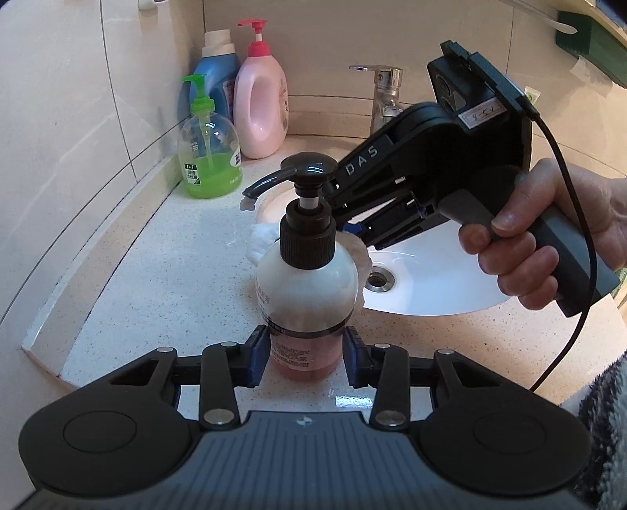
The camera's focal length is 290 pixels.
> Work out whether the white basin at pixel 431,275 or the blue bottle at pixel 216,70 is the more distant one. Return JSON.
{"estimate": "blue bottle"}
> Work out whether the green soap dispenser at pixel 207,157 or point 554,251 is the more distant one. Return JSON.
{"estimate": "green soap dispenser at pixel 207,157"}
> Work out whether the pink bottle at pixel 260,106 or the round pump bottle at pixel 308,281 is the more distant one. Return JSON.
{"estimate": "pink bottle"}
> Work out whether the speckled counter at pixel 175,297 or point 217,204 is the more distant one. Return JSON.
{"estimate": "point 217,204"}
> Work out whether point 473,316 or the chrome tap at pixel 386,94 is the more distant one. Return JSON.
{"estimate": "chrome tap at pixel 386,94"}
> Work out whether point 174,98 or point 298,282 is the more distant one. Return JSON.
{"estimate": "point 174,98"}
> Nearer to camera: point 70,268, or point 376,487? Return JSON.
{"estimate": "point 376,487"}
